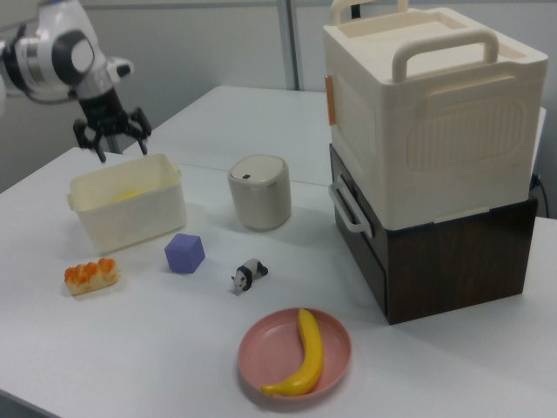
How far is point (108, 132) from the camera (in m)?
1.10
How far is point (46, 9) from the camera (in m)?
0.90
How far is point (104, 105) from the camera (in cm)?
103.9
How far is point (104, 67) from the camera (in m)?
1.01
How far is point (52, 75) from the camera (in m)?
0.88
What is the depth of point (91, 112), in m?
1.04
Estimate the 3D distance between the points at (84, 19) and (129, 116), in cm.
20.8
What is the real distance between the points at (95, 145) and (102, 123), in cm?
5.9
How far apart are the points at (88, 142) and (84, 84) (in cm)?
16.6
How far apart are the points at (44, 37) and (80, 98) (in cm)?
18.1
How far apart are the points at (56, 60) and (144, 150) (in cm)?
30.7
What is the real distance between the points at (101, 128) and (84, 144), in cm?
6.2
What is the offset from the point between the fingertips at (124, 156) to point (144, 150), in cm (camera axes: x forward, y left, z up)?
-1.4, -4.7, 1.2
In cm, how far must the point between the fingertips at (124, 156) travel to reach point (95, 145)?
6.7
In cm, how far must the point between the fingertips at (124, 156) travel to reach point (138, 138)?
6.8
